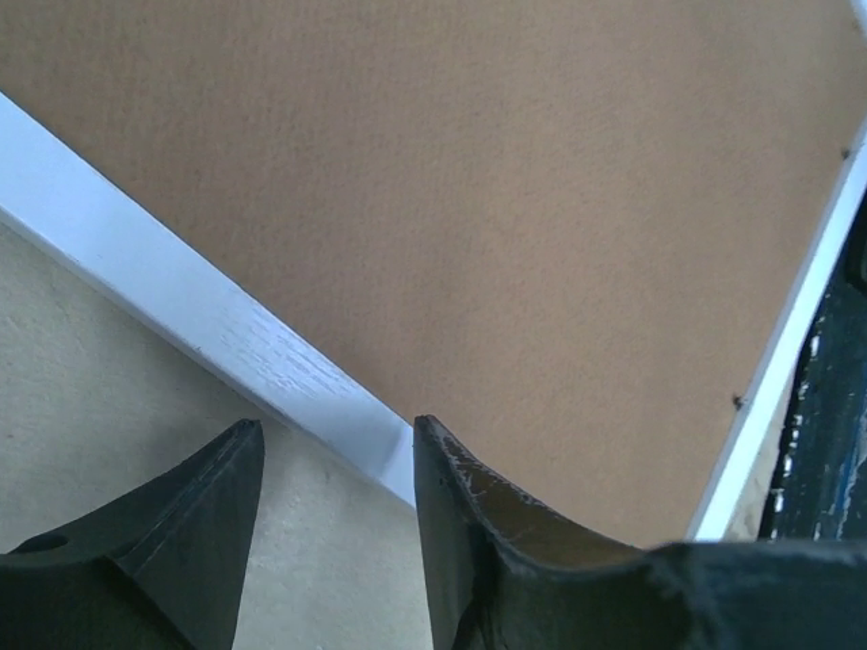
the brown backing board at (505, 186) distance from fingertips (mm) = 104
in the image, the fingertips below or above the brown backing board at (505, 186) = below
